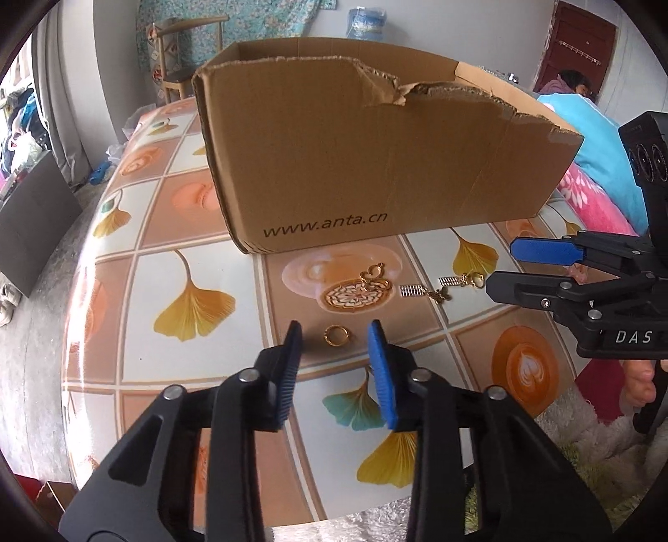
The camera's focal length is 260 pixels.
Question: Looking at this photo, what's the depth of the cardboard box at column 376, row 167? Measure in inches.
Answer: 4.8 in.

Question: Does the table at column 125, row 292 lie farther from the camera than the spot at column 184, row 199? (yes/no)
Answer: No.

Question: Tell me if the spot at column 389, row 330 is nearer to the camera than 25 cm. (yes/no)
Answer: Yes.

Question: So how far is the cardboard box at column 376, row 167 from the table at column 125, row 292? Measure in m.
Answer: 0.174 m.

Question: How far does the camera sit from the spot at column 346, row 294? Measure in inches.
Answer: 5.8 in.

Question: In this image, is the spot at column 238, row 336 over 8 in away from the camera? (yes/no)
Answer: No.

